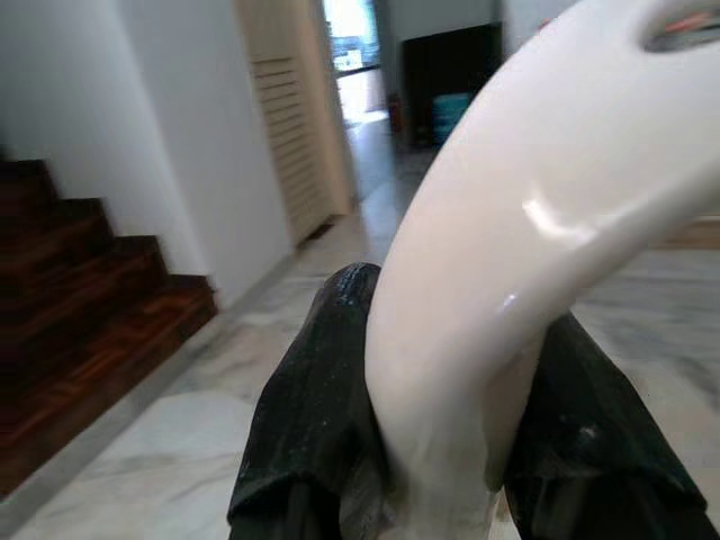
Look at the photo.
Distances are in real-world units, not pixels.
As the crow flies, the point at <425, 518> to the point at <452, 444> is 20 millimetres.
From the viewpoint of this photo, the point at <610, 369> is 68 millimetres away.
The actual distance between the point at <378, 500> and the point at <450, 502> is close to 11 millimetres.
